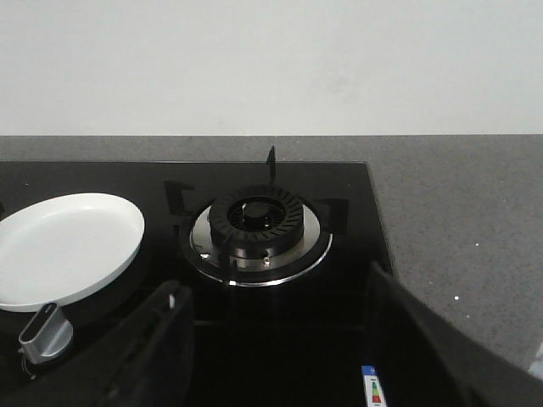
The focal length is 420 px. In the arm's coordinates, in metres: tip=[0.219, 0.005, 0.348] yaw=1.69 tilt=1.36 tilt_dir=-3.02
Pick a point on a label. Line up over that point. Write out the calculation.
Label: at (372, 386)
Going straight down, the gripper lands: below the picture
Error right in the picture ≈ 0.064 m
Error up in the picture ≈ 0.117 m
Picture right, in the arm's axes = (cos(yaw), sin(yaw)) = (cos(1.69), sin(1.69)) = (-0.119, 0.993)
Picture up, in the arm's axes = (-sin(yaw), cos(yaw)) = (-0.993, -0.119)
Move = error right × picture right + error up × picture up = 0.064 × (-0.119, 0.993) + 0.117 × (-0.993, -0.119) = (-0.124, 0.050) m
Target = tip + move = (0.219, 0.005) + (-0.124, 0.050) = (0.095, 0.055) m
Distance to move = √((-0.124)² + 0.050²) = 0.134 m
Lined up before the move (within 0.02 m)? 0.134 ≥ 0.02, so no
